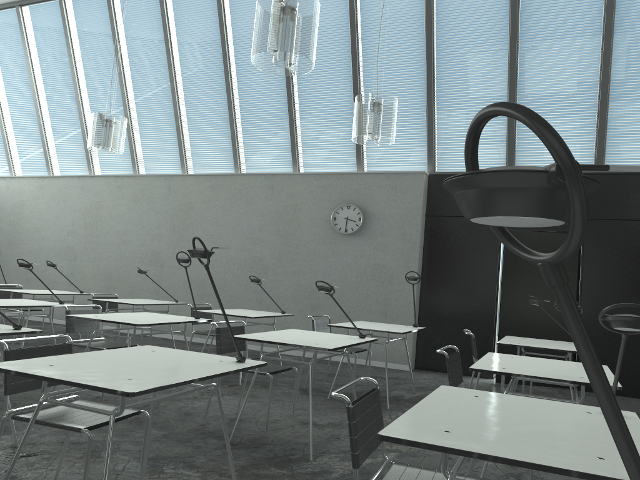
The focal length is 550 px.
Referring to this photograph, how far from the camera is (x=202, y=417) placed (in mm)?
4010

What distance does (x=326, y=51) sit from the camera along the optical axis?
7.53 meters

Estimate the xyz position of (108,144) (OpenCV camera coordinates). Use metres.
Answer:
(-2.17, -0.98, 5.69)

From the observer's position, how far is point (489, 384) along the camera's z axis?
633cm

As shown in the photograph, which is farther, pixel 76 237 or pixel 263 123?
pixel 76 237

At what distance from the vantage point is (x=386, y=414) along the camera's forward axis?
178 inches

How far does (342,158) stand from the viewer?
7.77 m

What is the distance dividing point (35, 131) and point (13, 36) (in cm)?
163

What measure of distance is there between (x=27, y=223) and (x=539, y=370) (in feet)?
30.9

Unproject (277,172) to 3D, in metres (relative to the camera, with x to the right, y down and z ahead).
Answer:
(-0.61, -0.96, 7.95)

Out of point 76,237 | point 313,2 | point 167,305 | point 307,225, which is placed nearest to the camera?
point 313,2

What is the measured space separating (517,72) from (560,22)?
69 centimetres

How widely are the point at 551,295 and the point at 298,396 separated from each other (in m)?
3.39

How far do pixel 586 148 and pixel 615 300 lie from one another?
5.85ft

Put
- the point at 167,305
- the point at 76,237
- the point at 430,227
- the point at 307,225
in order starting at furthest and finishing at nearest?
the point at 76,237 → the point at 167,305 → the point at 307,225 → the point at 430,227

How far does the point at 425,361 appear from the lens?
7.07m

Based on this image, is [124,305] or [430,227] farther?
[124,305]

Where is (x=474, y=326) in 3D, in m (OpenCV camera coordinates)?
(1.92, 1.07, 6.86)

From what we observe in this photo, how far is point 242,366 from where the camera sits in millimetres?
2391

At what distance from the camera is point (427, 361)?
7059 mm

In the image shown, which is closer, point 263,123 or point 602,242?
point 602,242

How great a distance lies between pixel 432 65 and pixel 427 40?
0.30m

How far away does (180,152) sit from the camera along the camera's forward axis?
878cm
